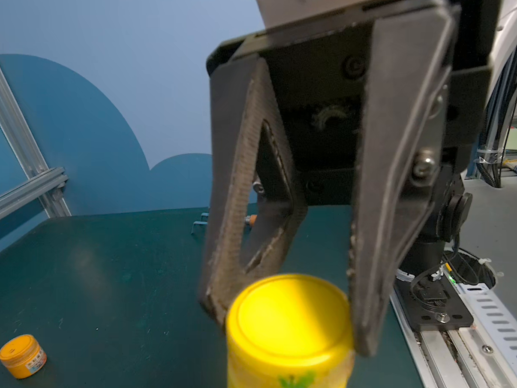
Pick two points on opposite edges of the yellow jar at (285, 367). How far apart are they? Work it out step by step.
Physical size ≈ 2.9 cm
Edge pixels: (227, 369), (353, 365)
Size in pixels = sqrt((353 - 227)^2 + (369 - 365)^2) = 126 px
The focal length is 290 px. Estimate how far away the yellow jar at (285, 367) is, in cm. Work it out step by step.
Depth = focal length * physical size / size in pixels = 290 * 2.9 / 126 = 6.7 cm
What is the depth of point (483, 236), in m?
0.48
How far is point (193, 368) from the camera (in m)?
0.31
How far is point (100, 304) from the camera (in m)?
0.40
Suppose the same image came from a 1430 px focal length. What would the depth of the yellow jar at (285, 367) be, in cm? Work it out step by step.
Depth = focal length * physical size / size in pixels = 1430 * 2.9 / 126 = 32.9 cm
